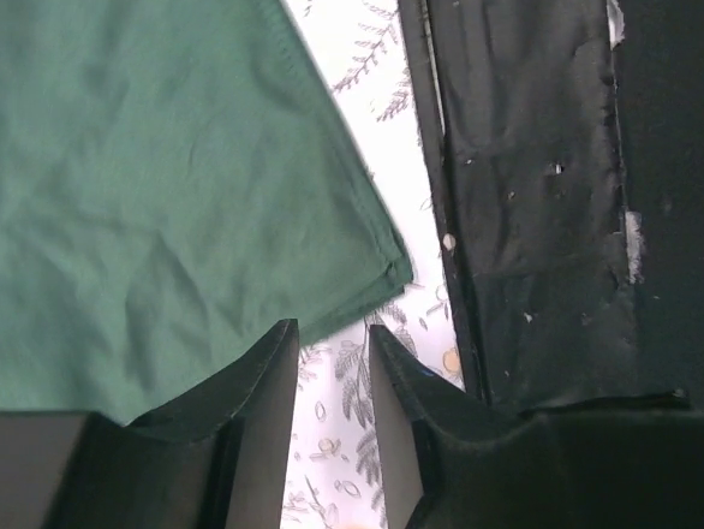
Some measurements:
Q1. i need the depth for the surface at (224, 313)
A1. Around 191 mm.

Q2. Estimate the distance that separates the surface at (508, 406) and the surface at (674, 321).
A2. Around 74 mm.

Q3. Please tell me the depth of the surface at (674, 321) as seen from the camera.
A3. Around 192 mm.

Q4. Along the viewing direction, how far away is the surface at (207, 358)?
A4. Around 194 mm.

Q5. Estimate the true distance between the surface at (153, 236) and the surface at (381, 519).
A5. Around 158 mm.

